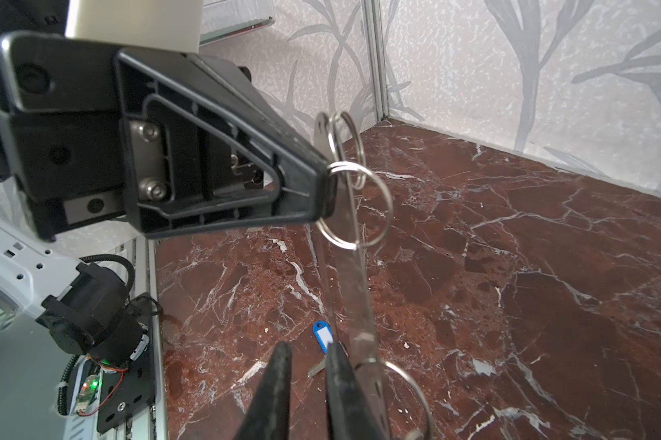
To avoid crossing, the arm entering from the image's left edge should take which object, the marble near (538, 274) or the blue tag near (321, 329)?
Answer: The blue tag.
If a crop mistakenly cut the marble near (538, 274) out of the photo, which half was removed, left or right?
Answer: Right.
